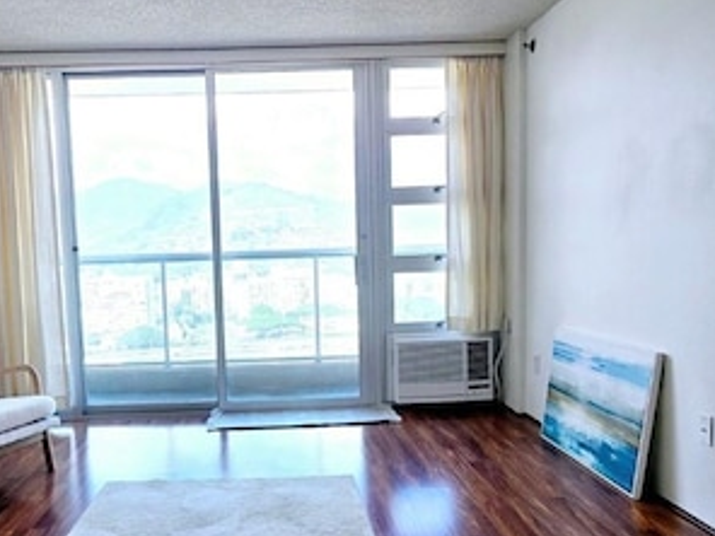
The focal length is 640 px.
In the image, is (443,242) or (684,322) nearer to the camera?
(684,322)

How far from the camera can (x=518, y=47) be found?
435 cm

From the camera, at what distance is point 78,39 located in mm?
3884

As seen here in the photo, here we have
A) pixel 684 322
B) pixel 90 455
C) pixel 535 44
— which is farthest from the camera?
pixel 535 44

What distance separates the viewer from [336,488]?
116 inches

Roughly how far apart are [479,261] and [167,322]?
2.22 metres

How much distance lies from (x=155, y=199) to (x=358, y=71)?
1.63 metres

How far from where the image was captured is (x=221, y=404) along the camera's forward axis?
443cm

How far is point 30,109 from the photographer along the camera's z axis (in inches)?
159

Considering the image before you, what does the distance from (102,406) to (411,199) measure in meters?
2.63

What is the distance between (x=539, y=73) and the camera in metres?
4.11

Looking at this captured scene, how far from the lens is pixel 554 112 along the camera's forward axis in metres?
3.94

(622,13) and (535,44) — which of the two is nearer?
(622,13)

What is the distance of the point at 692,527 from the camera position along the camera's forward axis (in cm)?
261

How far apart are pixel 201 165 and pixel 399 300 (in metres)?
1.66

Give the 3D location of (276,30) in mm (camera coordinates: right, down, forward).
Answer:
(-518, -1436, 3981)

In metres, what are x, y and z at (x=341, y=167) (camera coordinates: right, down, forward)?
(-0.14, -0.68, 4.50)

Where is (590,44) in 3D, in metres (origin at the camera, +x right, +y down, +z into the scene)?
(1.15, -1.11, 3.50)

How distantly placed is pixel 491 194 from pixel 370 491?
231cm

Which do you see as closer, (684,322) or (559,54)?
(684,322)

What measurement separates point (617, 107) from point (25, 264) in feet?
11.7

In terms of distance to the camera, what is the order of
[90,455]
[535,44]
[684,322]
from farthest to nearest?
1. [535,44]
2. [90,455]
3. [684,322]

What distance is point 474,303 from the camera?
447cm
